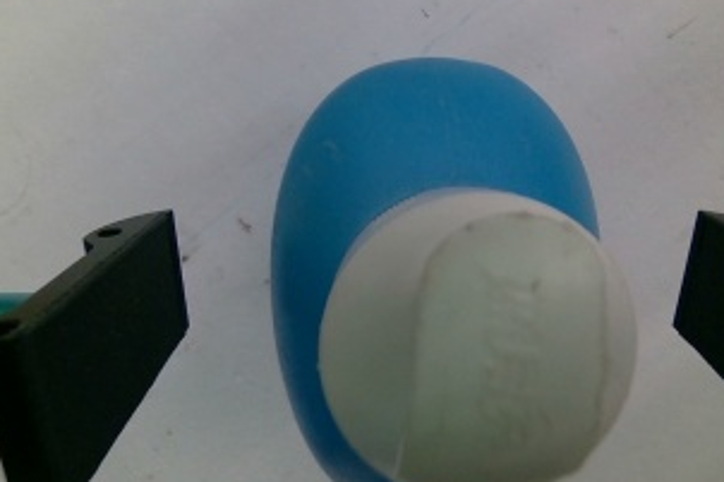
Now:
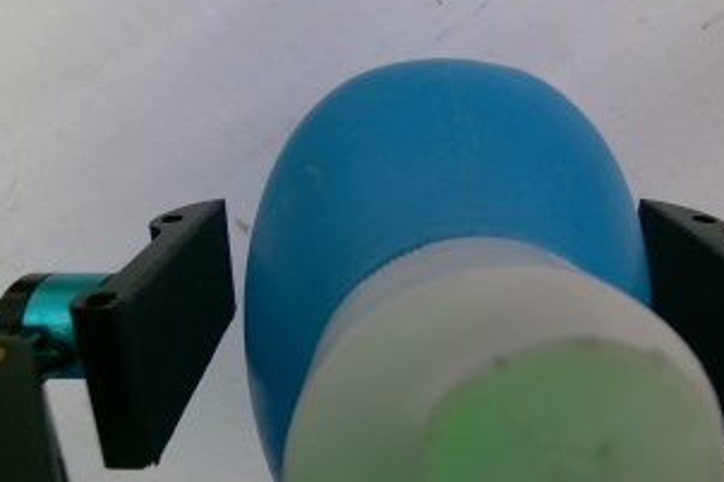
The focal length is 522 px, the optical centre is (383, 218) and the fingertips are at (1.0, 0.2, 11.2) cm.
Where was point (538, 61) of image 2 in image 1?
[518, 68]
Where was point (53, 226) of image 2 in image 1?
[64, 227]
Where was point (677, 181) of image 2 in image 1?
[649, 179]
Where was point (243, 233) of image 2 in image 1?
[244, 232]
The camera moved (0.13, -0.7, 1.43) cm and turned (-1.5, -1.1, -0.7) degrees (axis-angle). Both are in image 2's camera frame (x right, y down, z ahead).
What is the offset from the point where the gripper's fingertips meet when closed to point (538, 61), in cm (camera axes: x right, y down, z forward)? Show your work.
Match in image 1: (518, 68)
Lens distortion: small
With the camera's turn undone = (518, 68) rotated by (1.5, 1.1, 0.7) degrees = (532, 54)
Parallax in y = 54 - 61 = -7 px, too small to triangulate
Depth ≈ 21.2 cm
Right of the camera = (x - centre x) · depth / focal length = (538 - 383) · 21.2 / 522 = 6.3 cm
Down from the camera = (y - centre y) · depth / focal length = (61 - 218) · 21.2 / 522 = -6.4 cm
From the fingertips = (right, down, depth) - fingertips = (6.3, -6.4, 21.2) - (1.0, 0.2, 11.2) = (5.3, -6.6, 10.0) cm
If I closed now, would that point be between the fingertips? no
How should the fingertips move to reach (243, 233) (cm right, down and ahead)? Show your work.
Match in image 1: (244, 232)
Lens distortion: small
With the camera's turn undone = (244, 232) rotated by (1.5, 1.1, 0.7) degrees = (255, 217)
Parallax in y = 217 - 233 = -16 px
Pixels from centre = 217 - 218 = -1 px
Depth = (focal length · move down - pixels from centre · move ahead) / parallax = (522 · (-0.7) - (-1) · 1.43) / (-16) = (-365.4 - (-1.43)) / (-16) = -363.97 / (-16) = 22.7 cm
Right of the camera = (x - centre x) · depth / focal length = (243 - 383) · 22.7 / 522 = -6.1 cm
Down from the camera = (y - centre y) · depth / focal length = (233 - 218) · 22.7 / 522 = 0.7 cm
From the fingertips = (right, down, depth) - fingertips = (-6.1, 0.7, 22.7) - (1.0, 0.2, 11.2) = (-7.1, 0.5, 11.5) cm
If I closed now, would that point be between the fingertips? no
